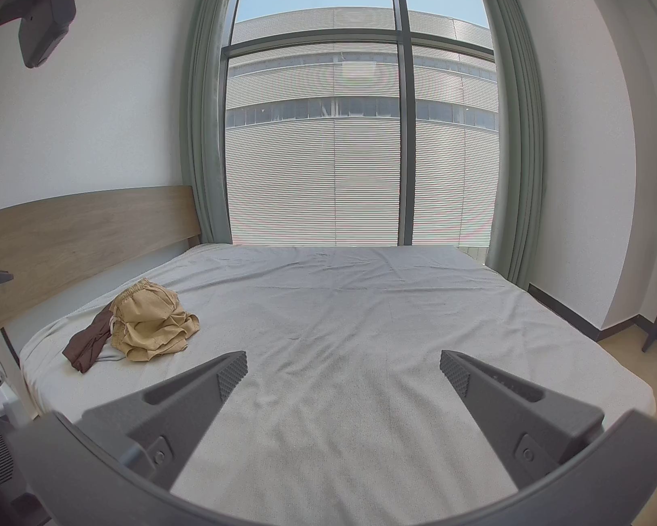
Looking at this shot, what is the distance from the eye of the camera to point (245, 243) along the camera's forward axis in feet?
5.50

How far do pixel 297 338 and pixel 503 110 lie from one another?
73.80 inches

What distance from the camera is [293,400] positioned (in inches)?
14.85

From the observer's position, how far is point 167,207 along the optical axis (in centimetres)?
121.4

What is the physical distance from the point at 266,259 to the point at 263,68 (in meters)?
1.52

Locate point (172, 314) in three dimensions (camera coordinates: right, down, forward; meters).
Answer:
(-0.469, 0.160, 0.546)

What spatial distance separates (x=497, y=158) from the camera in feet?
3.87

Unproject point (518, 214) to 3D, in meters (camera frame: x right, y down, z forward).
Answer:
(1.384, -0.336, 1.153)

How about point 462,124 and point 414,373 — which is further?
point 462,124

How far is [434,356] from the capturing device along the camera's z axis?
449 mm

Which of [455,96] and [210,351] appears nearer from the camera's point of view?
[210,351]

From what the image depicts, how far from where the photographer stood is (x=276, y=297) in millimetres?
787

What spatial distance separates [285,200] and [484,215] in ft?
5.07

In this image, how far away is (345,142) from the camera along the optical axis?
54.66 inches

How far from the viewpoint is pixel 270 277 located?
0.96 m

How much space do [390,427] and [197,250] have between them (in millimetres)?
1575

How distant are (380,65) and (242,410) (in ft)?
6.67

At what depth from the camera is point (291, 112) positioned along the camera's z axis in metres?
1.34

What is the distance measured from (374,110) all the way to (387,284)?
129.0 centimetres

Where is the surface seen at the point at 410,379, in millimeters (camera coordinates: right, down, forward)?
(170, 248, 395)

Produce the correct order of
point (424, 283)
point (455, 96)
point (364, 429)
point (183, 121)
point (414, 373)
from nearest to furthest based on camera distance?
point (364, 429) < point (414, 373) < point (424, 283) < point (455, 96) < point (183, 121)

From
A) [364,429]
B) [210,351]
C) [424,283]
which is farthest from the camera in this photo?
[424,283]
